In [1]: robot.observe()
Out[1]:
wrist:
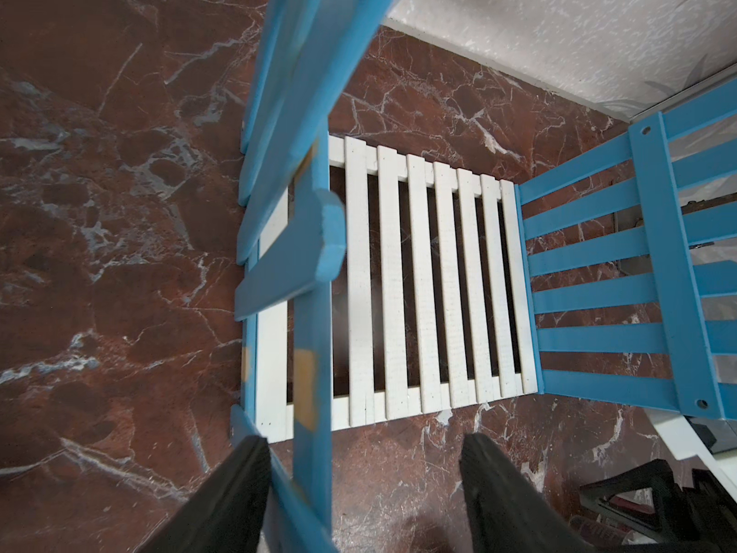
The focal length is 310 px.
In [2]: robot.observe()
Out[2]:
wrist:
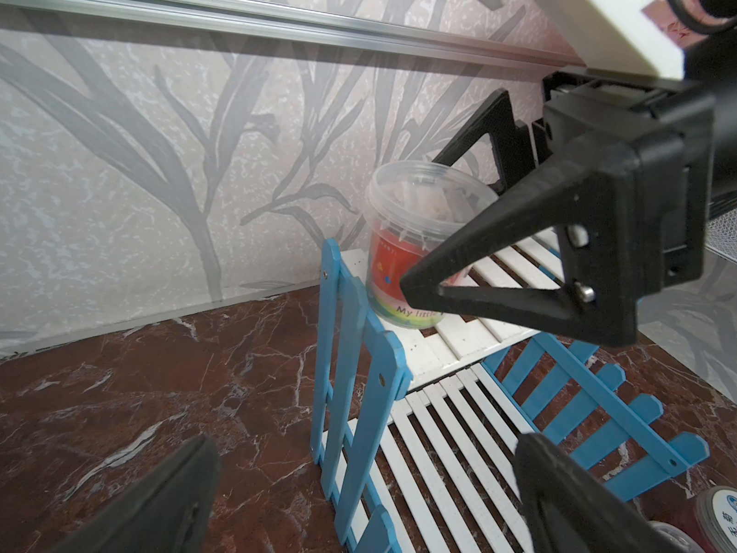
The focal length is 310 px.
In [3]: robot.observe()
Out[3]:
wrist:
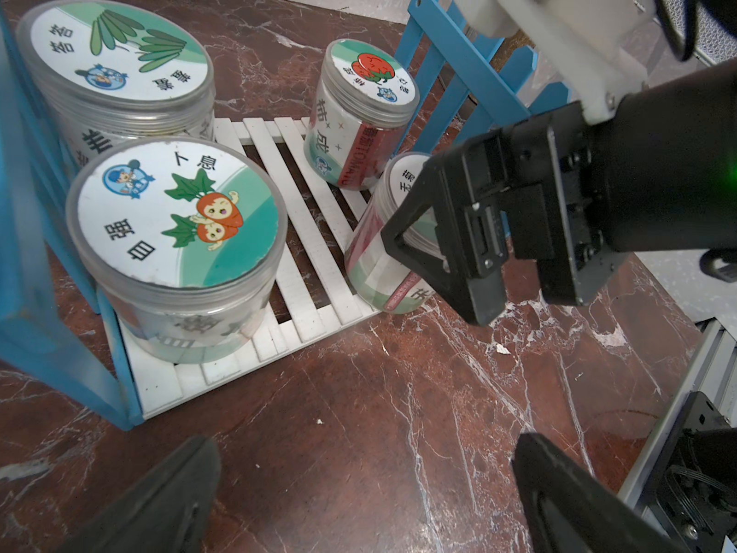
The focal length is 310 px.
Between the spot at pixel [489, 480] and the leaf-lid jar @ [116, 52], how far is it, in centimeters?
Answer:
Roughly 35.2 centimeters in a straight line.
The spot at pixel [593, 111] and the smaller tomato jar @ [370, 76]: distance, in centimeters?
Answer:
18.6 centimeters or so.
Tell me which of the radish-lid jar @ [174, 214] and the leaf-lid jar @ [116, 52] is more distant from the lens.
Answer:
The leaf-lid jar is the farther one.
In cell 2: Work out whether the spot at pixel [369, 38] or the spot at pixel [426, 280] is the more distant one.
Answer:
My answer is the spot at pixel [369, 38].
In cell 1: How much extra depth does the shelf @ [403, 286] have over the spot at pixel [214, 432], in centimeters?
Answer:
by 8.1 centimeters
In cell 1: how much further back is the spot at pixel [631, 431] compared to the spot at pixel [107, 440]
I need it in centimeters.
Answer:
Roughly 24.2 centimeters.
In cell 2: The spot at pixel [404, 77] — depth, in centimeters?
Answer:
Close to 49.3 centimeters.
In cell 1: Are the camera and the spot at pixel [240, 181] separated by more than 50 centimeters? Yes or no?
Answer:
no
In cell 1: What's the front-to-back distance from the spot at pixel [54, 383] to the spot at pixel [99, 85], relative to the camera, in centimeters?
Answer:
Around 3.1 centimeters, I think.
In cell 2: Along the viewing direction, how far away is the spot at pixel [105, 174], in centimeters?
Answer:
Close to 38.1 centimeters.
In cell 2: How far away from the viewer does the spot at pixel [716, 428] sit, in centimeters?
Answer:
It's roughly 49.7 centimeters from the lens.
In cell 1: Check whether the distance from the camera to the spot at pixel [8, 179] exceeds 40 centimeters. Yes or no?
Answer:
no
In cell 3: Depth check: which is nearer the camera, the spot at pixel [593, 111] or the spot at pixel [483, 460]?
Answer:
That's the spot at pixel [593, 111].
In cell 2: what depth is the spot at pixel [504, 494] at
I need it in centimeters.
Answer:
36.4 centimeters, roughly.
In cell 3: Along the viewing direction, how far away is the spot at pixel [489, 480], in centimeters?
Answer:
It's about 24.2 centimeters away.
